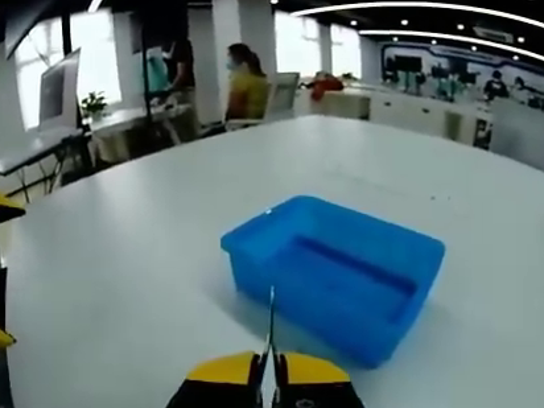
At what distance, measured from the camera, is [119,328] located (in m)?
0.209

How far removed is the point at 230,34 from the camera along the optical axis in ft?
12.137

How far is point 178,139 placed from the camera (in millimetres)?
2302

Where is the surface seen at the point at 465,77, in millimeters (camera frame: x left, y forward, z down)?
(-3442, 3730, -2303)

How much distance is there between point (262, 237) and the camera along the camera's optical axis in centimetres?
27.5

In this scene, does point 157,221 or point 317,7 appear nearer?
point 157,221

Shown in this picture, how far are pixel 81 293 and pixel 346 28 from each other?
6405mm

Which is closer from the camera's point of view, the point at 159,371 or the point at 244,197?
the point at 159,371

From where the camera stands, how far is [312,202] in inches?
11.86

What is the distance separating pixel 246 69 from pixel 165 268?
6.309 feet

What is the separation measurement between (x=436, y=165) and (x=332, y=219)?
432mm

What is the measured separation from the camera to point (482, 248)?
0.285 metres

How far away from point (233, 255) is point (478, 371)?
23.5 cm

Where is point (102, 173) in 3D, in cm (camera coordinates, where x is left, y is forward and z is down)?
(43.8, 62.7, -8.4)

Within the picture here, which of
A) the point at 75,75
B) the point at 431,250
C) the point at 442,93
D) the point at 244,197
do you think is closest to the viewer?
the point at 431,250

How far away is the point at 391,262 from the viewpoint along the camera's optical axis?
253 mm

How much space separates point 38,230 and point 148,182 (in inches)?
9.75

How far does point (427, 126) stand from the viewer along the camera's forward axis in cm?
222.8

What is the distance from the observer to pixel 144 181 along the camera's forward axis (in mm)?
540

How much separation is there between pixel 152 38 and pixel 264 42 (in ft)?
9.713

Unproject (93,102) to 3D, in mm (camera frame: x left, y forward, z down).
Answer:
(1945, 2469, -1145)

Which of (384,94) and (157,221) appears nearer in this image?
(157,221)

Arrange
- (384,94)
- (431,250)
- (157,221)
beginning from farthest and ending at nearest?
(384,94)
(157,221)
(431,250)
